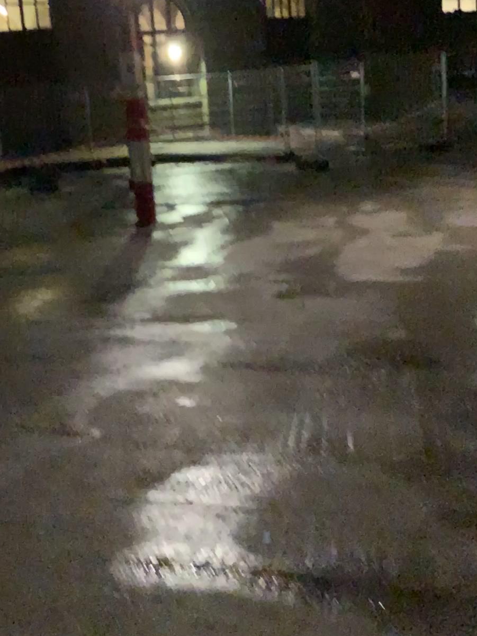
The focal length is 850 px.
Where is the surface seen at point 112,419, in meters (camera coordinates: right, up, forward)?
(-0.57, -0.46, 3.86)

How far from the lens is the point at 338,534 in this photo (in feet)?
9.11

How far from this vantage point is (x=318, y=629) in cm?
230

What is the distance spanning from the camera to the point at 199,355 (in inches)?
186

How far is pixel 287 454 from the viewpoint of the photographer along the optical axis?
3.40 m

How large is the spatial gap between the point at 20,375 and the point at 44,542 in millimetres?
1882

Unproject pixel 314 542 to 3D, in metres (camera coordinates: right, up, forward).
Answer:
(0.24, -0.70, 2.73)

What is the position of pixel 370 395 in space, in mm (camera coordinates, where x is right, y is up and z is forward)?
(610, -356, 4007)

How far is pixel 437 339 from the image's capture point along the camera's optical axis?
474cm

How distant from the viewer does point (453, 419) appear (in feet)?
12.0

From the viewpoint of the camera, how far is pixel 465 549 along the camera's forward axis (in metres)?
2.65

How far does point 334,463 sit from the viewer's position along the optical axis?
10.8 feet

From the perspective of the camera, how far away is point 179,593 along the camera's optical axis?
2.49 meters
